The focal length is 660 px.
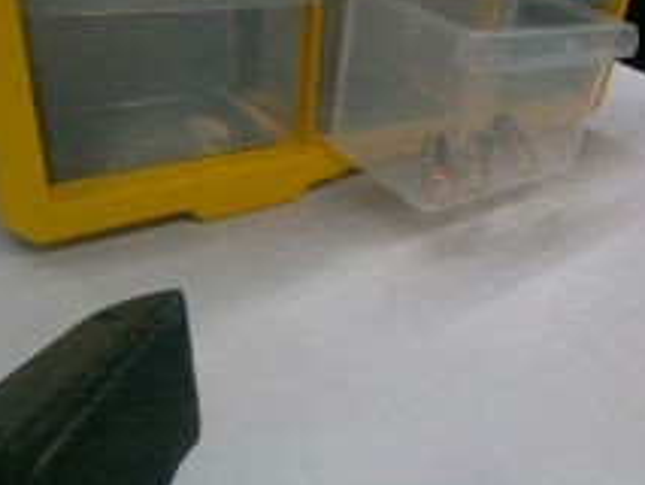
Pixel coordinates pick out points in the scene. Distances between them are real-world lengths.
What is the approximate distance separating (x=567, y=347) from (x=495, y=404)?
0.051 m

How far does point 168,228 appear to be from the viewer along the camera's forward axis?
299 millimetres

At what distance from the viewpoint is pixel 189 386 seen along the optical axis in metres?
0.094

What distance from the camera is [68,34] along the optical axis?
0.248 meters

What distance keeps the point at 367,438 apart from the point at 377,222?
13.7cm

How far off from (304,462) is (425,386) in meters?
0.054

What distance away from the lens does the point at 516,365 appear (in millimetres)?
241

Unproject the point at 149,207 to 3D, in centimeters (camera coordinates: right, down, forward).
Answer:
(-6.9, -1.4, 28.7)

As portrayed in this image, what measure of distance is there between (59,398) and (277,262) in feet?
0.712

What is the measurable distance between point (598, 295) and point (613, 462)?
0.329 ft

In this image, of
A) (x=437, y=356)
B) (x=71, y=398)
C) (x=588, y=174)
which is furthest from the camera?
(x=588, y=174)

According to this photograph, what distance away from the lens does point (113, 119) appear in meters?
0.274

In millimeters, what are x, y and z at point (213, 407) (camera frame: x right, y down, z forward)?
(-33, 52, 213)

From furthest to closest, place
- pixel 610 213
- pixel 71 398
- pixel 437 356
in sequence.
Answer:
pixel 610 213
pixel 437 356
pixel 71 398

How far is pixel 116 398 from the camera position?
7.7 centimetres

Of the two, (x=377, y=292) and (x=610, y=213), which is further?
(x=610, y=213)

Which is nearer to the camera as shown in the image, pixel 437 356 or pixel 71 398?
pixel 71 398

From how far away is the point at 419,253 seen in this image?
30.3 centimetres

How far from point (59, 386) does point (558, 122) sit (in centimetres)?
28.4

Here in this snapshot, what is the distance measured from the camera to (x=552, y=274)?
0.297 metres

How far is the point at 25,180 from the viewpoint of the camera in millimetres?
254

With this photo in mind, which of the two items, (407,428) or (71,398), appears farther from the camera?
(407,428)

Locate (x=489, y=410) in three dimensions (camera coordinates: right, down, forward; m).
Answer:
(0.058, 0.058, 0.220)
